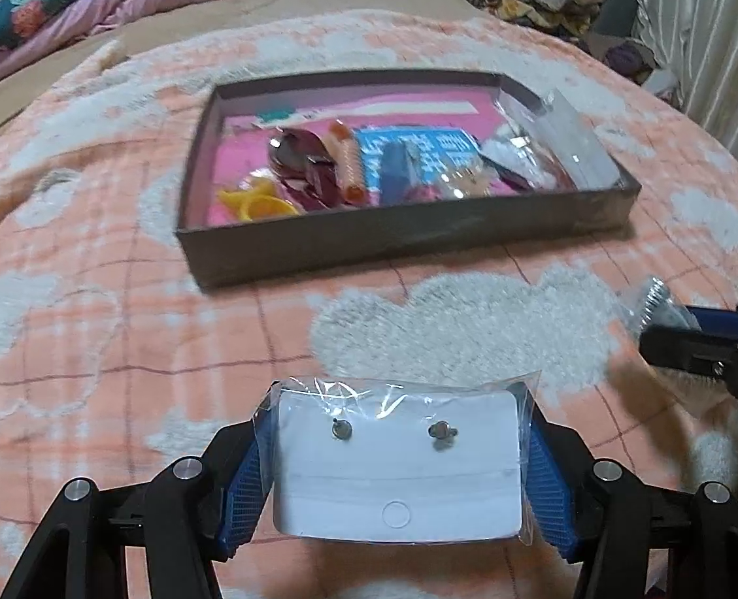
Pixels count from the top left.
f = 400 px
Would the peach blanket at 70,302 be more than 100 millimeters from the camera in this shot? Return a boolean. True
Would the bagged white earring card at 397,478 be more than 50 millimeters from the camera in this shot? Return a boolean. True
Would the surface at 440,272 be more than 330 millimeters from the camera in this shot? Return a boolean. False
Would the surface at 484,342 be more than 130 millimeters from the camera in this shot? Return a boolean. True
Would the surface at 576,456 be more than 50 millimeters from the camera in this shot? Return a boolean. True
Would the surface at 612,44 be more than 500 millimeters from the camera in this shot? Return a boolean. True
